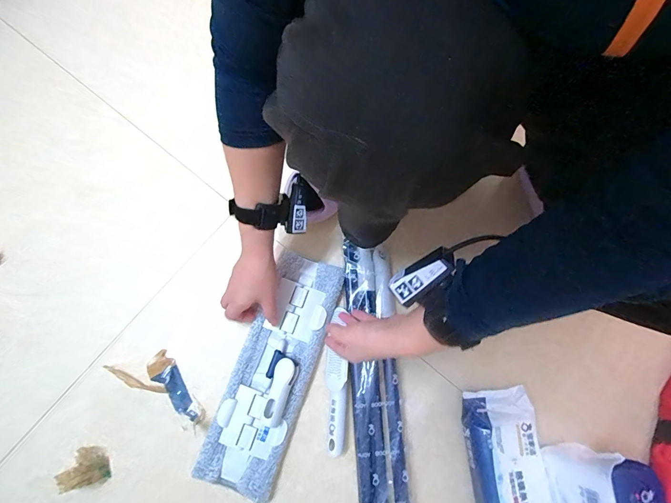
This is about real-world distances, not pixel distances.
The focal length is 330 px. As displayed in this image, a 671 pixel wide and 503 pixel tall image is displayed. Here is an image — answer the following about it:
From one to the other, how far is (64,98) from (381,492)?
0.88 m

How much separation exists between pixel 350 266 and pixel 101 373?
43.4 centimetres

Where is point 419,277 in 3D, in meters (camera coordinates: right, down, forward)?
(0.085, 0.026, 0.338)

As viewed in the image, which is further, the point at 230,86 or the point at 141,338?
the point at 141,338

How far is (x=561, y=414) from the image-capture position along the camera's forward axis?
0.56m

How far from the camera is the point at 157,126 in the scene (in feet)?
2.35

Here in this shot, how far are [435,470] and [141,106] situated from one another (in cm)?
86.6

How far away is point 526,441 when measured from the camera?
484 mm

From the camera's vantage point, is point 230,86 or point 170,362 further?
point 170,362

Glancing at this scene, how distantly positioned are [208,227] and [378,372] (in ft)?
1.56

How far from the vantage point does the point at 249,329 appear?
558mm

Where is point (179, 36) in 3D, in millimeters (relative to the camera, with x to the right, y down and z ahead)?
(-332, -457, 713)

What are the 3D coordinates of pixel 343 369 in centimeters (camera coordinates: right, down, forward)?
(1.2, 18.3, 51.7)

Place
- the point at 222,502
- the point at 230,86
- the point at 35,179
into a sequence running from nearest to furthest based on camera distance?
the point at 230,86, the point at 222,502, the point at 35,179

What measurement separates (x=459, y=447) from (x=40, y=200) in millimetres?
845

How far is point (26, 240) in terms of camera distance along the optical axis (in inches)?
23.59

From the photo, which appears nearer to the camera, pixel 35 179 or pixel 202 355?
pixel 202 355

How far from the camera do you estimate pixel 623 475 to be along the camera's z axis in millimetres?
418

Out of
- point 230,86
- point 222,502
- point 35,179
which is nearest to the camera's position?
point 230,86

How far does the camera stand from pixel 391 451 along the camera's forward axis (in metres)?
0.50

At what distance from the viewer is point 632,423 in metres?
0.54

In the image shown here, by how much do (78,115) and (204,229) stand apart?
1.026ft

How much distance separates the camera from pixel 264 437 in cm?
49.6
